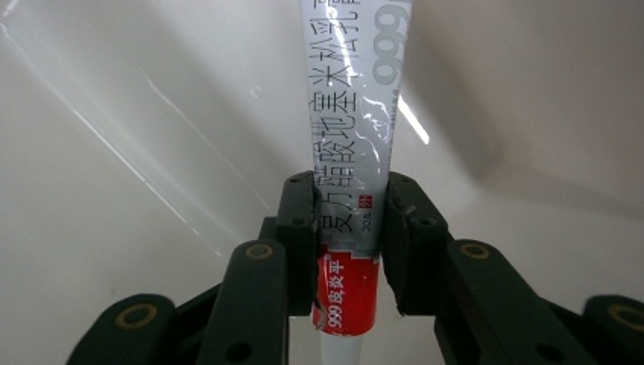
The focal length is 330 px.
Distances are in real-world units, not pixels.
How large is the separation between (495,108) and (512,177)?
36 mm

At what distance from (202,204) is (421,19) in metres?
0.139

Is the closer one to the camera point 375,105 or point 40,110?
point 375,105

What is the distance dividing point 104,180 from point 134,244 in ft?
0.124

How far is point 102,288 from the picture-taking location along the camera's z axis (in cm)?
18.9

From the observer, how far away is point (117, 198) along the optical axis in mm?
175

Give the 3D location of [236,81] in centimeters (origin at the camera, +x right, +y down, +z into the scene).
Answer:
(-4.1, -4.8, 15.8)

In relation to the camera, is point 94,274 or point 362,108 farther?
point 94,274

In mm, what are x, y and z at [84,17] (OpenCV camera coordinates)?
(-111, -77, 153)

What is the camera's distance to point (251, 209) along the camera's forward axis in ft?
0.570

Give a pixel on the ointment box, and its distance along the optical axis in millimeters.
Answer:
[351, 190], 89 millimeters

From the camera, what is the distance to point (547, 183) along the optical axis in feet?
0.484

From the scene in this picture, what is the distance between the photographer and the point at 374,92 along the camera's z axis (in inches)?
3.19

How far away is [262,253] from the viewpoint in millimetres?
71

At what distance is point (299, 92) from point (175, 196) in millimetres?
85

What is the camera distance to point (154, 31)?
0.153 m

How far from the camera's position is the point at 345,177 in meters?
0.088
